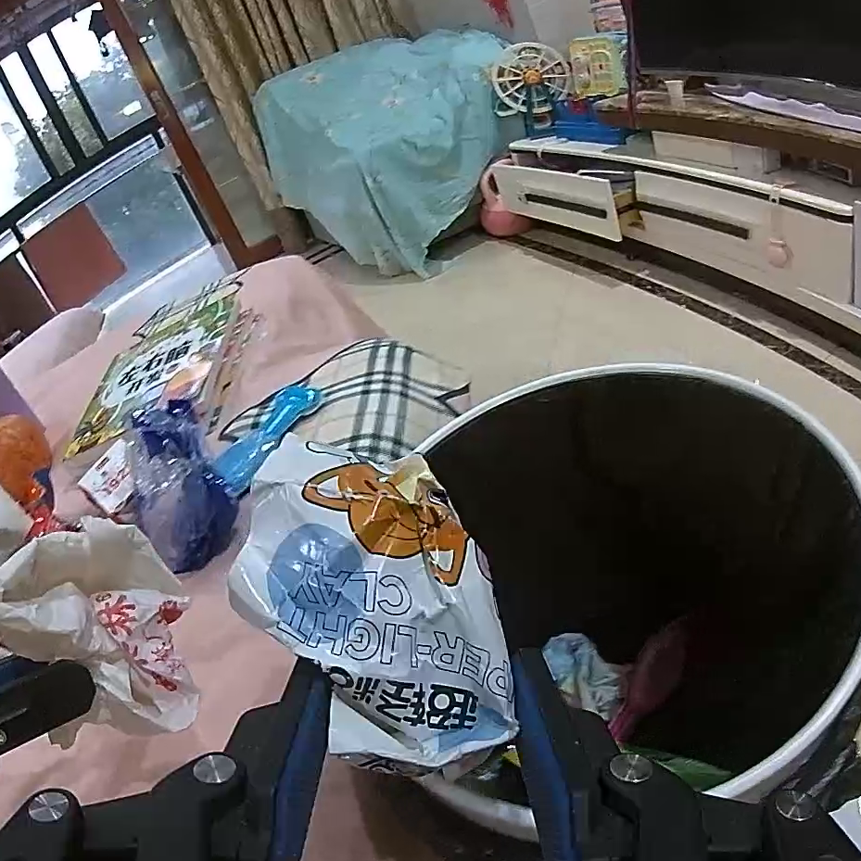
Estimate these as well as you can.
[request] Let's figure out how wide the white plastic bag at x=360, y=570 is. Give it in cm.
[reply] 4.1
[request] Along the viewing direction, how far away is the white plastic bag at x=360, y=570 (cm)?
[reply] 10.7
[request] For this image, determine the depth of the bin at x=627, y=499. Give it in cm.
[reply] 28.1
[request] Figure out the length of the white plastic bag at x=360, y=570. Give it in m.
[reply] 0.074
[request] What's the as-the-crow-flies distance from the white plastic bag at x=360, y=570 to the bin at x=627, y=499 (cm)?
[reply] 21.2
